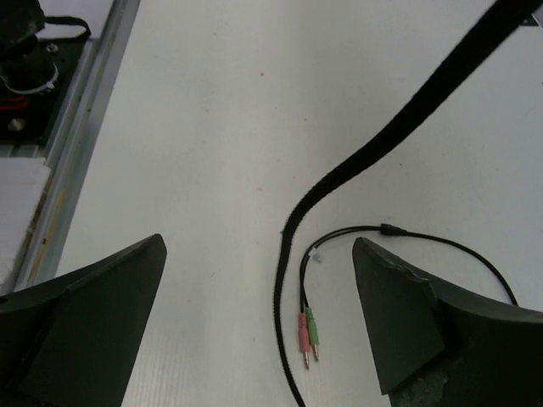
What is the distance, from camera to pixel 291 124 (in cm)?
43.6

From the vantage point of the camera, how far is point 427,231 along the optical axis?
0.363 metres

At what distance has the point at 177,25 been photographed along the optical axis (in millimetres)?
538

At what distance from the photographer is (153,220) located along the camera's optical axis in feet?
1.175

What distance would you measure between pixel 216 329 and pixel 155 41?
0.446 m

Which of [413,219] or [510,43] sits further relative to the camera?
[510,43]

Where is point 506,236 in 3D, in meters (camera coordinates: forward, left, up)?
(0.363, -0.259, -0.030)

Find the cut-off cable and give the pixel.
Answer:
[386,227]

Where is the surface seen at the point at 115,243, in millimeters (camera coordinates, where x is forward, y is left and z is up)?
(342, 162, -36)

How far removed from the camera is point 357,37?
0.538m

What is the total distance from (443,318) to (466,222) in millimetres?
342

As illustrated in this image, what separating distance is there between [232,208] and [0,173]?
0.274 m

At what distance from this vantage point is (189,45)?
0.513 metres

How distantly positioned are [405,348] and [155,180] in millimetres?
344

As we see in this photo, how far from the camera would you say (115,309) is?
106 millimetres

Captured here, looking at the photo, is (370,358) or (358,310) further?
(358,310)

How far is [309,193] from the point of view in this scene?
0.374m
